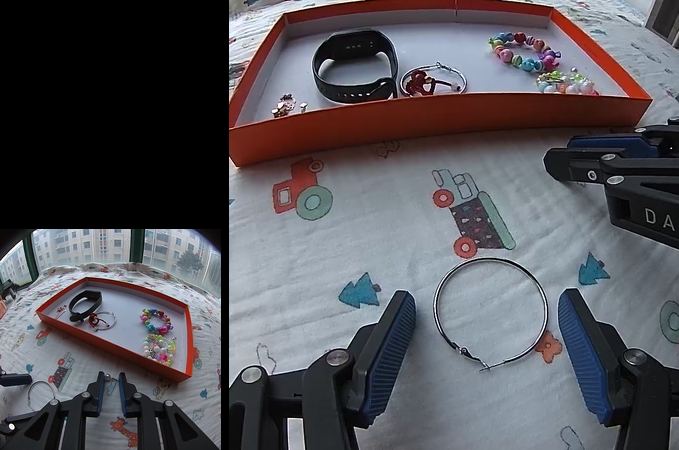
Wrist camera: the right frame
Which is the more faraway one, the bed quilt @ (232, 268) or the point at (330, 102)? The point at (330, 102)
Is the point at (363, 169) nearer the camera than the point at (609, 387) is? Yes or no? No
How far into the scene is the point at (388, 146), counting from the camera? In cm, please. About 18 centimeters
